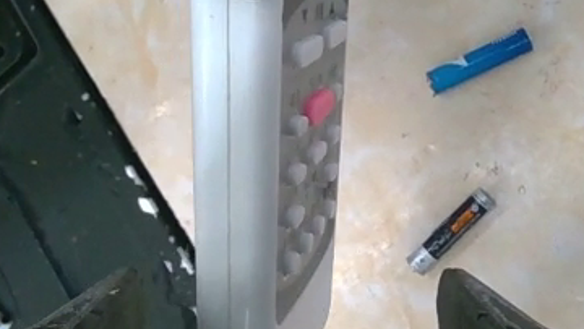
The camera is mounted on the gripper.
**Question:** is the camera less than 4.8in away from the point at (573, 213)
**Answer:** No

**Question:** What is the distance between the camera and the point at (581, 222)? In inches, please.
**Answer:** Around 10.7in

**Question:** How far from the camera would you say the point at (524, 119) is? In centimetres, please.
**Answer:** Around 28.0cm

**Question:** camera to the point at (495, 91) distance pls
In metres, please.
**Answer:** Around 0.284m

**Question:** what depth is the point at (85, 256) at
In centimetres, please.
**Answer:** Around 34.0cm

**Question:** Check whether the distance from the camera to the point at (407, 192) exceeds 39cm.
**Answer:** No

